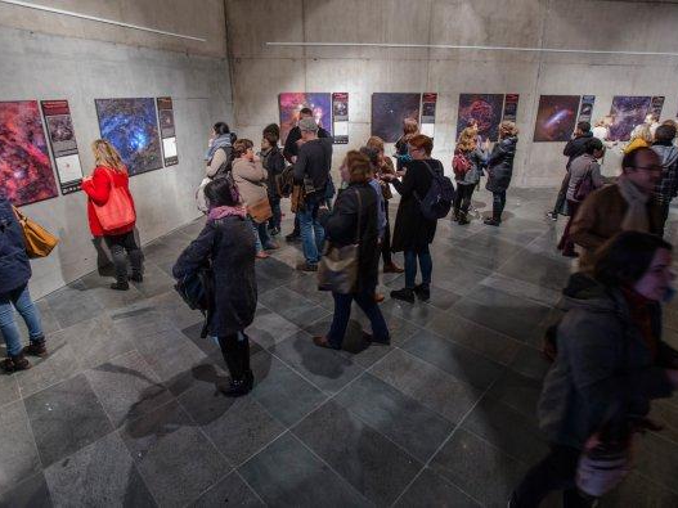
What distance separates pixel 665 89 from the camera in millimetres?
10340

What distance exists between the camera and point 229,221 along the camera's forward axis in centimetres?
292

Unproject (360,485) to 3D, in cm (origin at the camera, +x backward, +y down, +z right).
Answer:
(-268, 152, 15)

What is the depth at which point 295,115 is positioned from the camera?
30.1 feet

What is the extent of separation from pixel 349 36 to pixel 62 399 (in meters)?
8.37

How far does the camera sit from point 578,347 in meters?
1.70

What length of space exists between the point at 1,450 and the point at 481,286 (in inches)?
198

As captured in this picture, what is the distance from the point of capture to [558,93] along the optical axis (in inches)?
392

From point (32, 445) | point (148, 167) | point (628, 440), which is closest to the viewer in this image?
point (628, 440)

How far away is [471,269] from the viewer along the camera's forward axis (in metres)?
5.88

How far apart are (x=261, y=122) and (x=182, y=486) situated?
8.01 metres

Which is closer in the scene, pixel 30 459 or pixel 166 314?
pixel 30 459

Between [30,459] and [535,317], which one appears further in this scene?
[535,317]

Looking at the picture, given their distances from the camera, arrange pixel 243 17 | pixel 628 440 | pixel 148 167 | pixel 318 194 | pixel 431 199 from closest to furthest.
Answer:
1. pixel 628 440
2. pixel 431 199
3. pixel 318 194
4. pixel 148 167
5. pixel 243 17

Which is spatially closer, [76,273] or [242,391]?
[242,391]

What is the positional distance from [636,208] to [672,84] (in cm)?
1064

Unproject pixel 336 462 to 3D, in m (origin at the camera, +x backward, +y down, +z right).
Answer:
(-2.85, 1.45, -0.01)

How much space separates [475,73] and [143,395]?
945cm

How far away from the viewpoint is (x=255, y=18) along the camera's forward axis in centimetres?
858

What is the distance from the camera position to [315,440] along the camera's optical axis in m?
3.03

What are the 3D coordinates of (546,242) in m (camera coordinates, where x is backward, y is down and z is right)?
(-6.93, -0.20, 3.55)

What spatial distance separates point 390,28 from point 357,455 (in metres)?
8.76

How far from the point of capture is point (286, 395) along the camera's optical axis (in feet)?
11.5
